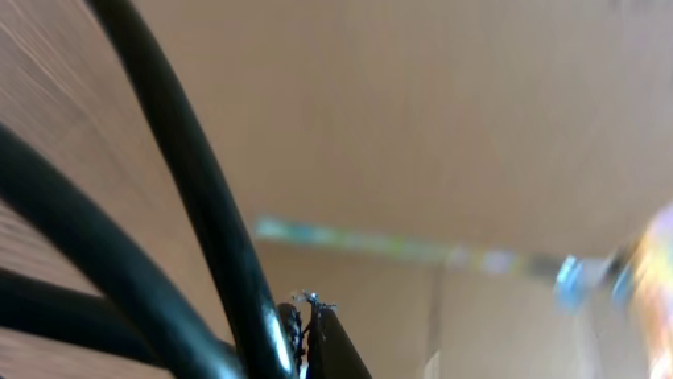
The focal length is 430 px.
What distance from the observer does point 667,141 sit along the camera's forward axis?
56.2 centimetres

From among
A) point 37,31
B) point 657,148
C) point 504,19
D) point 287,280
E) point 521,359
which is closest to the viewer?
point 37,31

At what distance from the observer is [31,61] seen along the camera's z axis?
0.359 metres

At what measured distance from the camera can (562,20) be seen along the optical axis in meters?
0.438

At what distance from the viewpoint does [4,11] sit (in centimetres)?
32.7

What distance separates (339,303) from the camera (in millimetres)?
964

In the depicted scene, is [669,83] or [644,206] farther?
[644,206]

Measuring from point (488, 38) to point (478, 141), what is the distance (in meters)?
0.184

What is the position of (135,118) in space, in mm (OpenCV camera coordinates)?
(-252, -89, 518)

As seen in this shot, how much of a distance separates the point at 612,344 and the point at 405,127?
2.104 ft

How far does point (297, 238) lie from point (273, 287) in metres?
0.131

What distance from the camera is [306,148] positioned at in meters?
0.711

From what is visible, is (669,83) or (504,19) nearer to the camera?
(504,19)

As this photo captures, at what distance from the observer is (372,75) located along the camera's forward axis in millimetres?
545

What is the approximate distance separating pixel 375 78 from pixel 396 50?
53 millimetres

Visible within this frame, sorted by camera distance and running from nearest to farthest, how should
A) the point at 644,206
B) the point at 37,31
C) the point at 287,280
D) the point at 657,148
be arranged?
the point at 37,31, the point at 657,148, the point at 644,206, the point at 287,280

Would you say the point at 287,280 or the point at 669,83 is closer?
the point at 669,83

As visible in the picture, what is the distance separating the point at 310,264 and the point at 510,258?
17.16 inches

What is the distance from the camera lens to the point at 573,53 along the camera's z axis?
46.9 centimetres

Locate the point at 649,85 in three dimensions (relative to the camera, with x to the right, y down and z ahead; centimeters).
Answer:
(34.7, -11.6, 49.0)

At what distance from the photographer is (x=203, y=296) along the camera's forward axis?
784mm

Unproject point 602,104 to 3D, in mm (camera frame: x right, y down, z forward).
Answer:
(316, -101, 525)

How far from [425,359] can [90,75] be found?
30.96 inches
